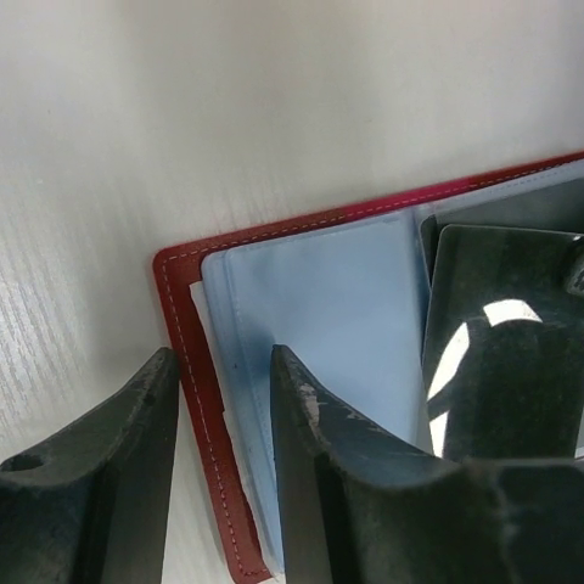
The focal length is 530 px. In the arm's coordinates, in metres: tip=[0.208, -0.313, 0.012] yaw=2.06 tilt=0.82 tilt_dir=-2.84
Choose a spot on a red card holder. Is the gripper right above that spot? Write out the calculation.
Red card holder: pixel (177, 260)
Spot straight below the gripper: (222, 358)
Error right in the picture: about -0.012 m
Error up in the picture: about 0.028 m
Picture right, in the arm's axes = (cos(yaw), sin(yaw)) = (cos(2.06), sin(2.06)) = (-0.470, 0.883)
Picture up, in the arm's axes = (-sin(yaw), cos(yaw)) = (-0.883, -0.470)
Move = error right * picture right + error up * picture up = -0.012 * (-0.470, 0.883) + 0.028 * (-0.883, -0.470) = (-0.019, -0.024) m
New position = tip + move = (0.208, -0.313) + (-0.019, -0.024) = (0.189, -0.337) m
Distance to move = sqrt((-0.019)^2 + (-0.024)^2) = 0.031 m
Lined up (within 0.02 m)? 0.031 >= 0.02, so no
